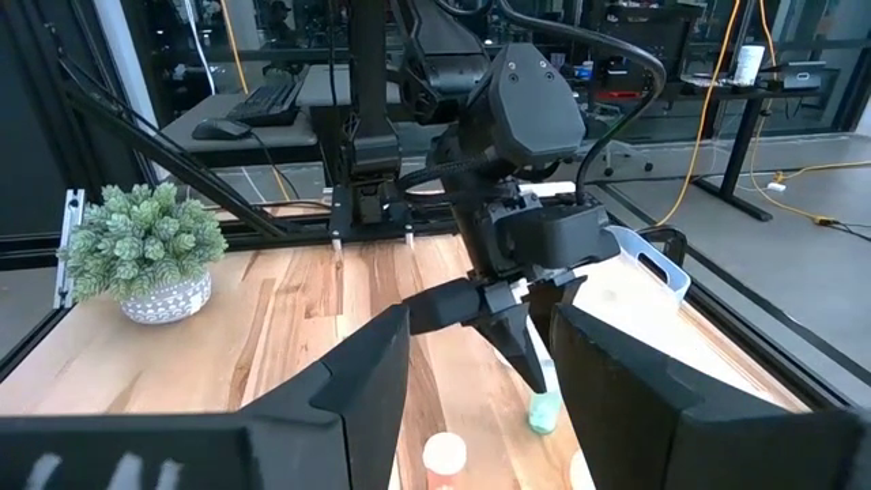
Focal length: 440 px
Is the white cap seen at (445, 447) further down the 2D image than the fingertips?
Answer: Yes.
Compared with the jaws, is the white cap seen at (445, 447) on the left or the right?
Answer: Easy: left.
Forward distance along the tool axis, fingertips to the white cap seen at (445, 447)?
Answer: Roughly 4.4 in ahead of the tips.
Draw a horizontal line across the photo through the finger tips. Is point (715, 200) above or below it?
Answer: Point (715, 200) appears above the finger tips in the photo.
